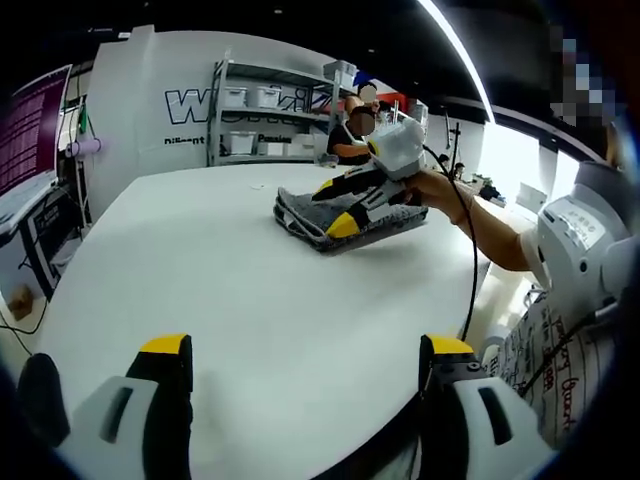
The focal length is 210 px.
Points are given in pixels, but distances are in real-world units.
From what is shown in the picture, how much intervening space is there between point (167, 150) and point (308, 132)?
2.383 metres

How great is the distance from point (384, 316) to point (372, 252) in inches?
5.38

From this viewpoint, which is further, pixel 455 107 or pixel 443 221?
pixel 455 107

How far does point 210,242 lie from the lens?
288 millimetres

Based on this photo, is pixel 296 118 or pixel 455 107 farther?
pixel 455 107

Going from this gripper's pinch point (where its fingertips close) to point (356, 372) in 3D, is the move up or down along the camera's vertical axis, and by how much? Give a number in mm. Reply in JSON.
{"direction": "down", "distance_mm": 49}

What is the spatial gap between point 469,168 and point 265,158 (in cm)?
592.9

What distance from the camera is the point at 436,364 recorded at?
7.0 cm

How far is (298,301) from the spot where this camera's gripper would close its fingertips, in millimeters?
82

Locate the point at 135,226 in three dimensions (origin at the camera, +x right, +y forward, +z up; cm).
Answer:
(-35.1, 30.3, 2.9)

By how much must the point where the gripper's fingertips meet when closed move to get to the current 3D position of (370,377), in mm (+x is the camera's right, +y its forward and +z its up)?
(45, 7, -52)

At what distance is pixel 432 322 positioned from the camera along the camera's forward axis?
0.609ft

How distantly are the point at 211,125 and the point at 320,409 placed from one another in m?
2.809

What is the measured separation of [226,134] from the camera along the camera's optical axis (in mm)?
2281

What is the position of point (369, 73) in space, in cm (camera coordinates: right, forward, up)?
(113.6, 319.4, 344.0)

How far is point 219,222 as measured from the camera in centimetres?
35.6

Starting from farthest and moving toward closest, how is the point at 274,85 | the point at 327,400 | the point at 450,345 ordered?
the point at 274,85, the point at 327,400, the point at 450,345

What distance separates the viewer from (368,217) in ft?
0.879

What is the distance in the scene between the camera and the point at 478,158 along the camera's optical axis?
4.431 m

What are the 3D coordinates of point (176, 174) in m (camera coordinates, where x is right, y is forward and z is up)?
(-0.641, 0.795, 0.311)

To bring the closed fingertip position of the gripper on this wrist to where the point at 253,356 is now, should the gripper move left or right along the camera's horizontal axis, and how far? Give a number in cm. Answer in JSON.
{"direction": "left", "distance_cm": 4.4}

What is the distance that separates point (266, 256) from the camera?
273mm

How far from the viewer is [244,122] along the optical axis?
236.7 cm

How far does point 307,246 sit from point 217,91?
2579mm

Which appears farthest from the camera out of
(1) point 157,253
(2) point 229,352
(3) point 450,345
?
(1) point 157,253

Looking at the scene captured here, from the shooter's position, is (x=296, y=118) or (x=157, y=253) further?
(x=296, y=118)

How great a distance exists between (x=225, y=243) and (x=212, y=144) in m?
2.473
